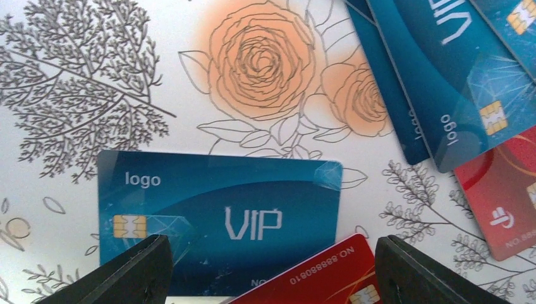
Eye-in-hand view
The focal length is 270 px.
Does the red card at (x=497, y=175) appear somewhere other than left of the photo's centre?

yes

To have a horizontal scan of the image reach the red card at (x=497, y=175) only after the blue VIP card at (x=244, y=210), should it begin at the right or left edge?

left

